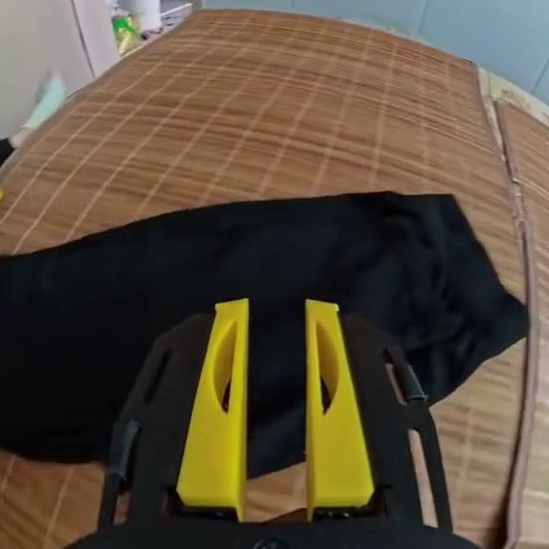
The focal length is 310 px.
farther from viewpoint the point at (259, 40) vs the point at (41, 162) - the point at (259, 40)
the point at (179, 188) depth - 34.9 cm
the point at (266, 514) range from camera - 18.3 cm
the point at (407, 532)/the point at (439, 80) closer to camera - the point at (407, 532)
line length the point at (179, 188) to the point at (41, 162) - 25.6 cm
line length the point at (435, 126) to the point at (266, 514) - 57.6 cm
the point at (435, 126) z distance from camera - 45.6 cm
